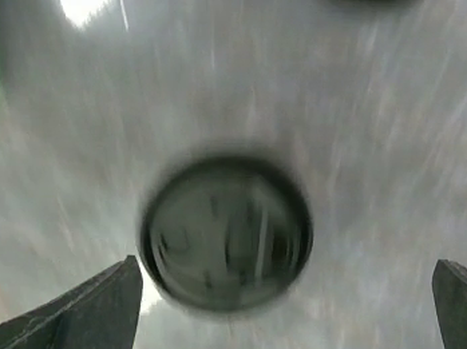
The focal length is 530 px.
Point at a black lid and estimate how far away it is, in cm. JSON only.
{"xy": [225, 227], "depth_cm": 25.2}
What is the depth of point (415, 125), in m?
0.36
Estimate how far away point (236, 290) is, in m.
0.26
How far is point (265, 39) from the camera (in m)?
0.33
